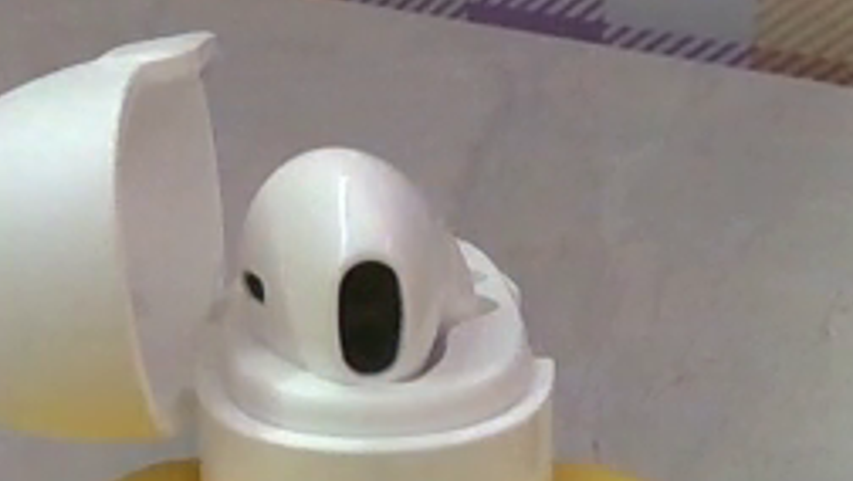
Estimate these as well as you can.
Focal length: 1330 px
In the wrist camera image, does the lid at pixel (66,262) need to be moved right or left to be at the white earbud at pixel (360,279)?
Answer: Right.
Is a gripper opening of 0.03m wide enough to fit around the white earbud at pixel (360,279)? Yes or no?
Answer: Yes.
